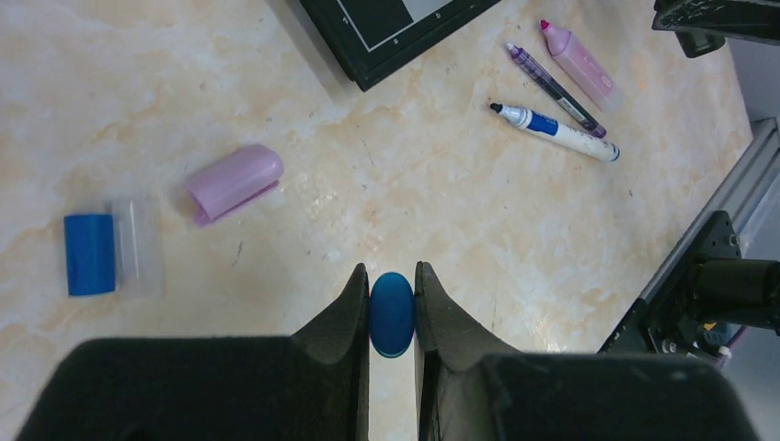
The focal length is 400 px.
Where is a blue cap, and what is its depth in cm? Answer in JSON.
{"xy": [393, 317], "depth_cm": 11.0}
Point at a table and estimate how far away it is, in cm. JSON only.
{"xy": [459, 231], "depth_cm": 25.6}
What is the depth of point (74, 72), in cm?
15.7
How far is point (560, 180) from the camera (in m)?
0.309
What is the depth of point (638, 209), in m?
0.364
